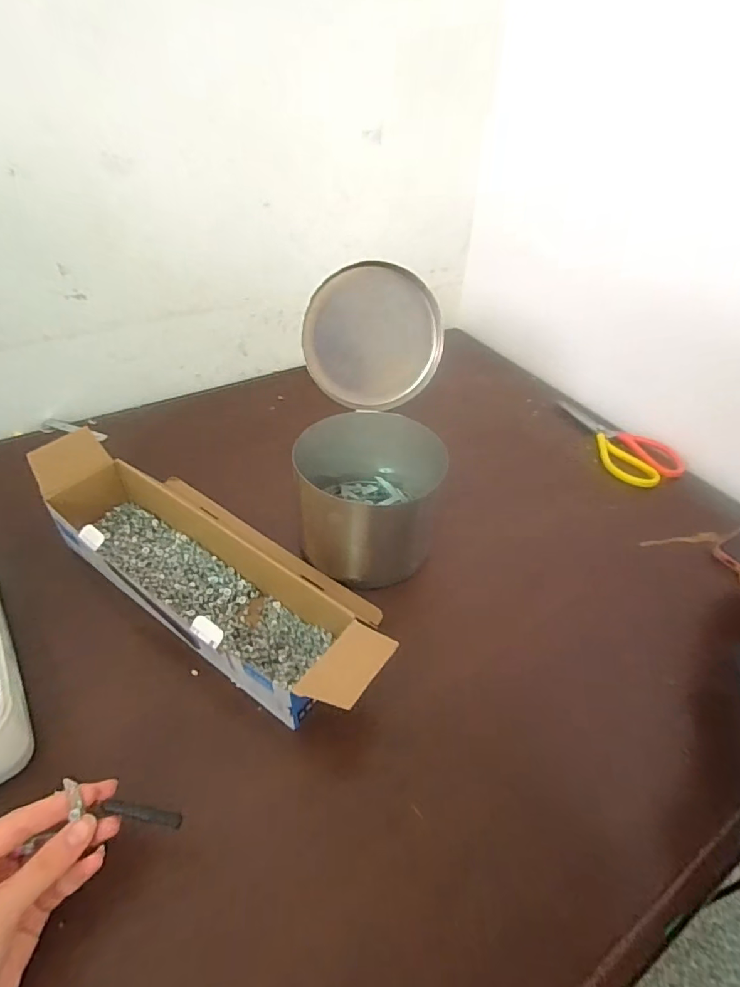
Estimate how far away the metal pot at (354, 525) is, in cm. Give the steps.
Edge pixels: (370, 411), (370, 589)
Real size ~ 19.5 cm
Size in the image = 589 - 411 = 178 px
Focal length ~ 500 px
Depth = focal length * real size / size in the image = 500 * 19.5 / 178 = 54.8 cm
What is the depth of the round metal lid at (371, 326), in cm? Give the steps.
Edge pixels: (371, 260), (371, 411)
Real size ~ 16.2 cm
Size in the image = 411 - 260 = 151 px
Depth = focal length * real size / size in the image = 500 * 16.2 / 151 = 53.6 cm
